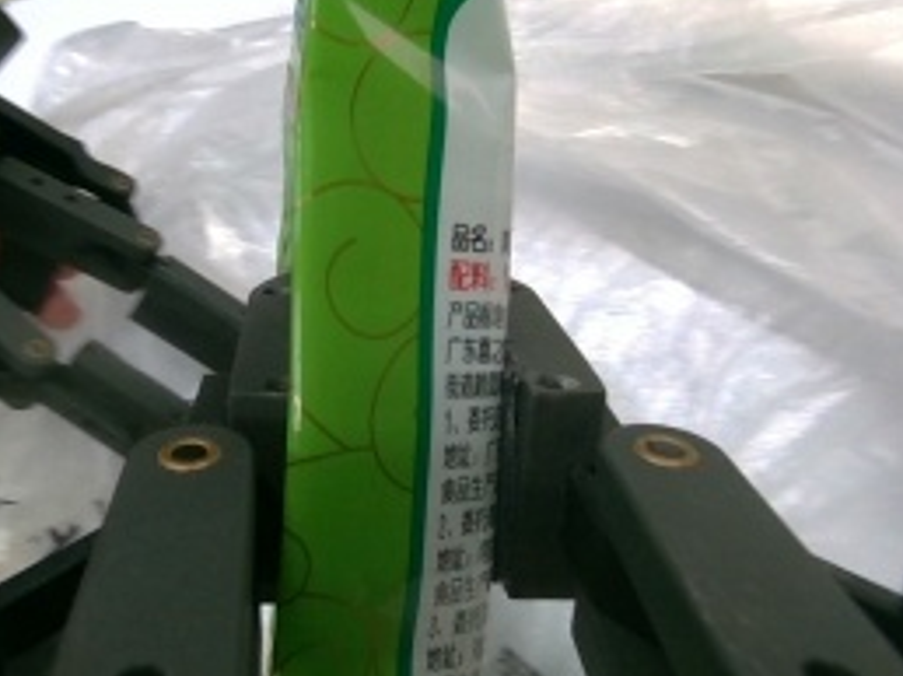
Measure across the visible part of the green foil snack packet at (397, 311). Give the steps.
Actual size ~ 2.2 cm
Edge pixels: (290, 308), (504, 315)
Apparent size = sqrt((504 - 290)**2 + (315 - 308)**2) = 214 px
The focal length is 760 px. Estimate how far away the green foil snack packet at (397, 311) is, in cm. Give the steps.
Depth = focal length * actual size / apparent size = 760 * 2.2 / 214 = 7.8 cm
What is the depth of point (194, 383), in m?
0.239
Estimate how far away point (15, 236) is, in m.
0.217
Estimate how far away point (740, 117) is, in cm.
20.3
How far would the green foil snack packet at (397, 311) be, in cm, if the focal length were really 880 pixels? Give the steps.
Depth = focal length * actual size / apparent size = 880 * 2.2 / 214 = 9.0 cm
